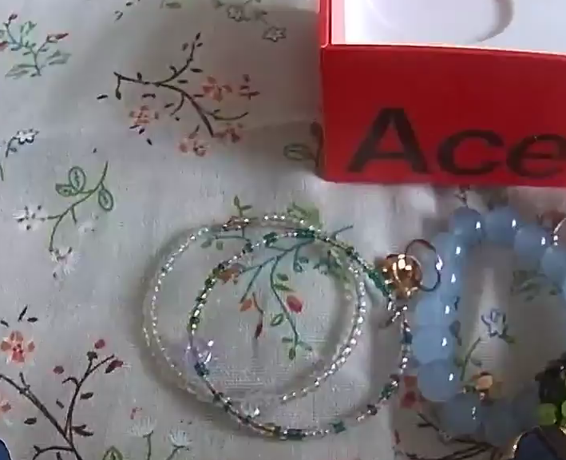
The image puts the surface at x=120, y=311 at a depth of 17.1 centimetres.
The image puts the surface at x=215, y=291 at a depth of 17.3 centimetres.
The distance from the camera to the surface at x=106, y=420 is 15.2 centimetres.
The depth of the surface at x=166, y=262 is 17.9 centimetres.
